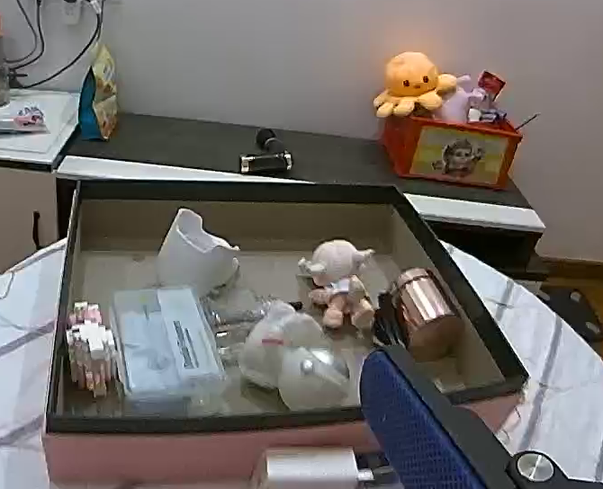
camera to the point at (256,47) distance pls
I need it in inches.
approx. 53.5 inches

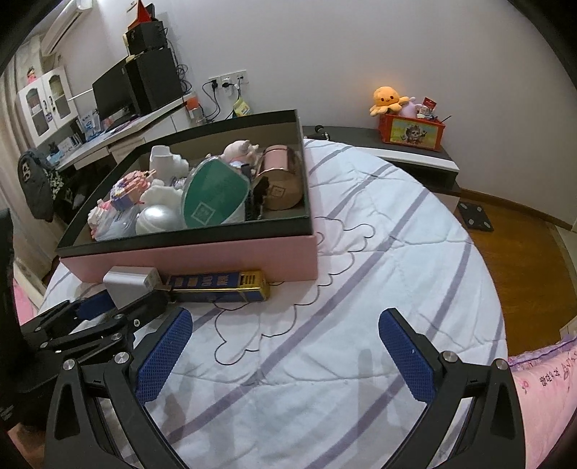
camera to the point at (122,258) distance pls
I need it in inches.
approx. 5.7 inches

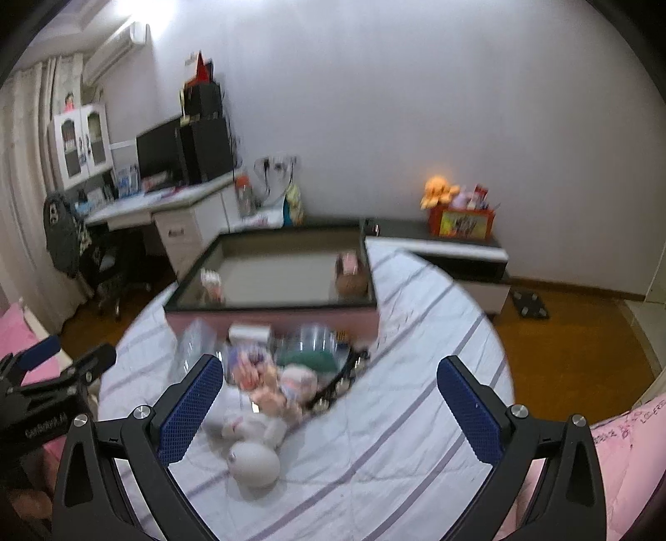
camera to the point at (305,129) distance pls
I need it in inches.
approx. 47.9 inches

